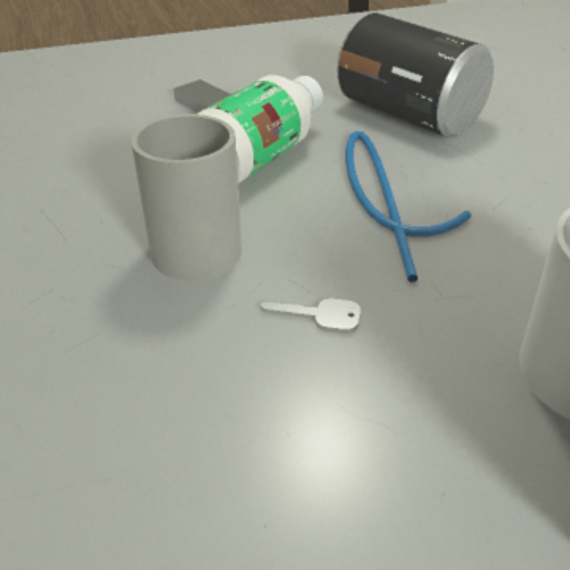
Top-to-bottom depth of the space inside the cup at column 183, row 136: 76mm
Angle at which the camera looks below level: 39°
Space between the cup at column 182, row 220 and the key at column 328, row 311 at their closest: 40mm
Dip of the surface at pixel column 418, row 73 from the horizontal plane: 61°
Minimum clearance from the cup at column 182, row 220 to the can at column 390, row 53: 186mm
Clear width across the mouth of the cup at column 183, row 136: 52mm
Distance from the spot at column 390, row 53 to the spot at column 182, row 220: 249mm
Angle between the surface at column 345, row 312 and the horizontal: 1°
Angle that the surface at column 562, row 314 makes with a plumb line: 0°
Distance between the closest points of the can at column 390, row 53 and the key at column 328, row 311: 203mm
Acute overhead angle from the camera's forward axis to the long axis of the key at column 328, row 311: 78°
